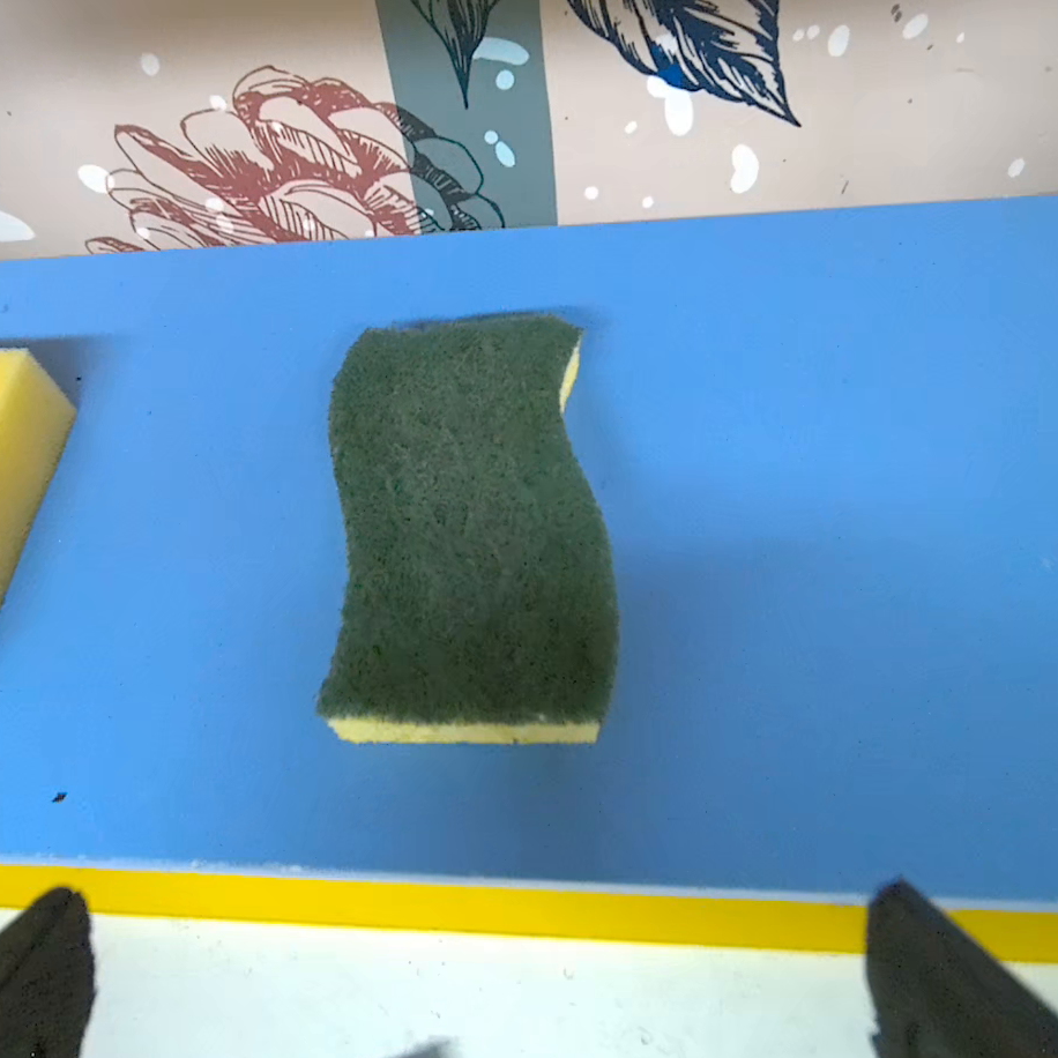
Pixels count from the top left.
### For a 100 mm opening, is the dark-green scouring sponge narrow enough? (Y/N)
Y

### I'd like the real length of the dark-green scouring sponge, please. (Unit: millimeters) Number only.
111

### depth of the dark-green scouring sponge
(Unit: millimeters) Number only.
182

